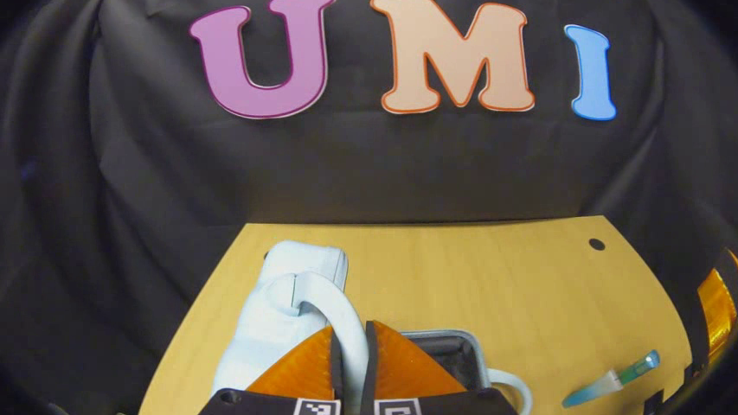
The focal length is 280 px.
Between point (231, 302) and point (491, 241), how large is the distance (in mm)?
602

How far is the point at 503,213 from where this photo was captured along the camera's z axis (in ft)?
2.099

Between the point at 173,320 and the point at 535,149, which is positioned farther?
the point at 173,320

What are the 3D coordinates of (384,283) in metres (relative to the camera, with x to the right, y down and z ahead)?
(0.032, 0.170, 0.528)

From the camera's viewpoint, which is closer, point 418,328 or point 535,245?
point 418,328

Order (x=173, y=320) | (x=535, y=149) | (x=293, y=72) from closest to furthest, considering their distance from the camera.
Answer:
(x=293, y=72)
(x=535, y=149)
(x=173, y=320)

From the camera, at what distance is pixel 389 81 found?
44.0cm

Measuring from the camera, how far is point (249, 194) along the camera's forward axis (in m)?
0.601

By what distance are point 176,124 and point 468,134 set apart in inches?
24.23

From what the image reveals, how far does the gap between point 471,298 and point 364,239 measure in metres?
0.290

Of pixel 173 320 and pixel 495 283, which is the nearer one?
pixel 495 283

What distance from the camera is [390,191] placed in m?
0.595

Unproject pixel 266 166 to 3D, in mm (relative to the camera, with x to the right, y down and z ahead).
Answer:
(-215, -99, 552)

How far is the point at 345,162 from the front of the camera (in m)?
0.547

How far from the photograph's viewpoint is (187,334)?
396 mm

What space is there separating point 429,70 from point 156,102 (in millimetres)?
570

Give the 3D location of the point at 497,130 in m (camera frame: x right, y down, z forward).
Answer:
(0.260, -0.176, 0.494)

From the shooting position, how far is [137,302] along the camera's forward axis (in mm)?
636

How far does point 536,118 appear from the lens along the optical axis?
1.544 ft

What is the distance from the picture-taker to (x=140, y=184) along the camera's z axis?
22.37 inches

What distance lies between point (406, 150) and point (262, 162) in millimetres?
298

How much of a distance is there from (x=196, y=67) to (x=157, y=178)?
0.354 meters

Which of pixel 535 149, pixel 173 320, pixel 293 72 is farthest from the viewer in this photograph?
pixel 173 320
